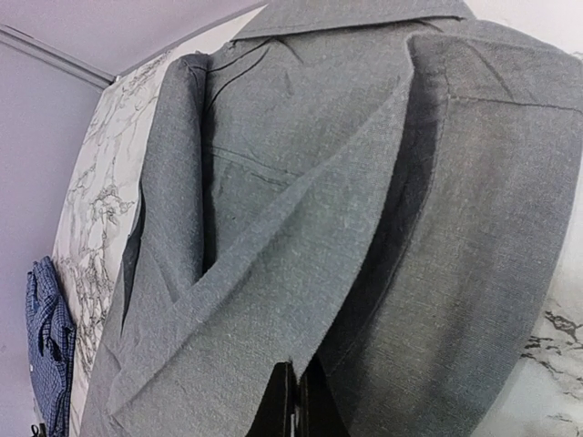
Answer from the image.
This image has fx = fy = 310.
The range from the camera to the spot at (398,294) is 10.4 centimetres.
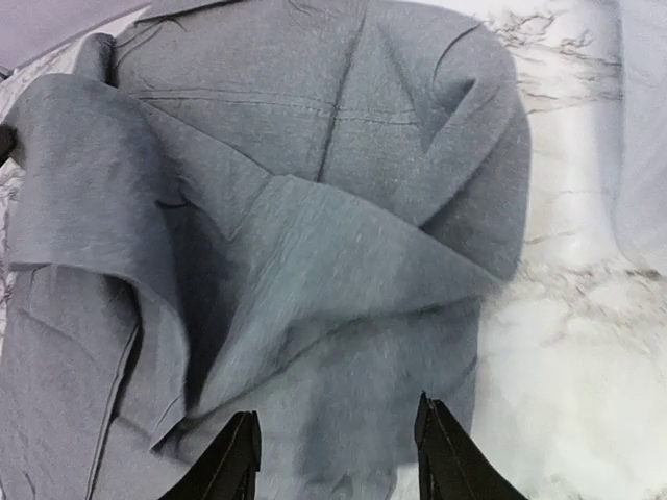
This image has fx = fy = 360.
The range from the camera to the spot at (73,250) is 13.4 centimetres.
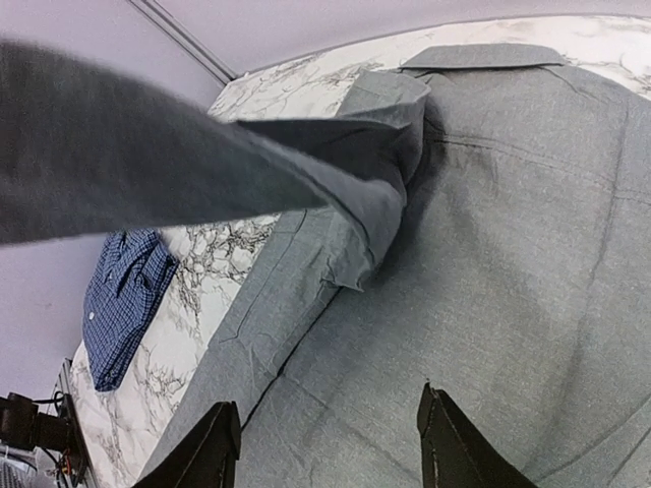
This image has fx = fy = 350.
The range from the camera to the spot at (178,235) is 47.1 centimetres.
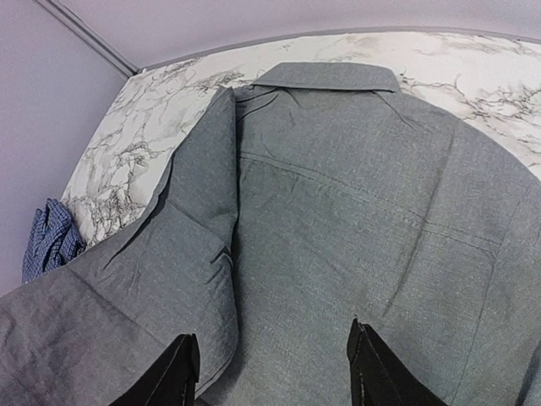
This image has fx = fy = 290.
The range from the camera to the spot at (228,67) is 39.1 centimetres.
